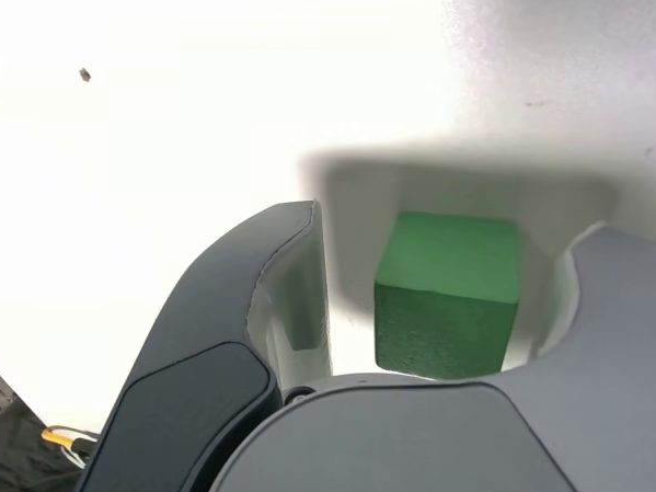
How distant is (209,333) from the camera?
7.7 cm

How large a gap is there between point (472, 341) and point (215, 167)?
0.362 ft

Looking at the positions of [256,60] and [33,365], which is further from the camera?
[33,365]

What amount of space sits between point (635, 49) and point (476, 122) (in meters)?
0.039

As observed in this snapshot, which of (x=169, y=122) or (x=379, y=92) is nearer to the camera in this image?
(x=379, y=92)

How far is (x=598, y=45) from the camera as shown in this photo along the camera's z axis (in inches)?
4.16

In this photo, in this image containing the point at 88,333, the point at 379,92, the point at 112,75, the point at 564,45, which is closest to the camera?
the point at 564,45

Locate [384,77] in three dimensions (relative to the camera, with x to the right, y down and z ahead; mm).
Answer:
(17, -49, 125)

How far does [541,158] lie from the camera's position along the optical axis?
0.127 metres

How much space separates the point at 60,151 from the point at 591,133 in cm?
20.2

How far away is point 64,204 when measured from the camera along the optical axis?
0.674 feet

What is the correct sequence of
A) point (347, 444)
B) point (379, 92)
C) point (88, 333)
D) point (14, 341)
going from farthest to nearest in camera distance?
point (14, 341), point (88, 333), point (379, 92), point (347, 444)

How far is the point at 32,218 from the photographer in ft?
0.726

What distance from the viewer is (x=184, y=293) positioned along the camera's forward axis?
0.286 ft

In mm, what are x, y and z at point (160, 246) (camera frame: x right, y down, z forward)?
(-81, 0, 203)

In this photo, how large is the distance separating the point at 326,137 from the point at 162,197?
83 millimetres

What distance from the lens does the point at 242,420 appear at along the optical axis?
0.207ft

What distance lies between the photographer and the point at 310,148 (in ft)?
0.482

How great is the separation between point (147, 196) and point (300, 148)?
80mm

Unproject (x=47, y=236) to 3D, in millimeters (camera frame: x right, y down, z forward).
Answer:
(-153, -5, 227)

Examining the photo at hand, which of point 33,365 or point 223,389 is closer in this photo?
point 223,389

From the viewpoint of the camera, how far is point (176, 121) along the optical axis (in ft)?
0.512

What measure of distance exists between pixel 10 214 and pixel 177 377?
21.7cm
